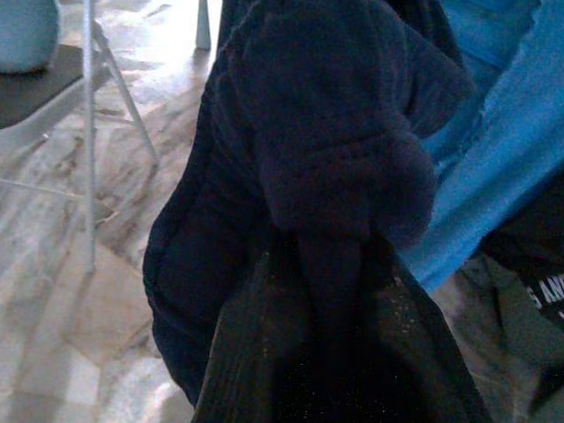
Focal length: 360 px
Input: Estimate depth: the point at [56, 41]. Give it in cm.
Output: about 73.5 cm
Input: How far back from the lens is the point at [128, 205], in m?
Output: about 1.066 m
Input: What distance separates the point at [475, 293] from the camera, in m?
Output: about 0.984 m
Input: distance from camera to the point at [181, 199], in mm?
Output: about 113 mm
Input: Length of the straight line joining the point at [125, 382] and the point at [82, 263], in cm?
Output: about 33.2 cm
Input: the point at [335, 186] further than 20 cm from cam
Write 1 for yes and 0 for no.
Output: 0
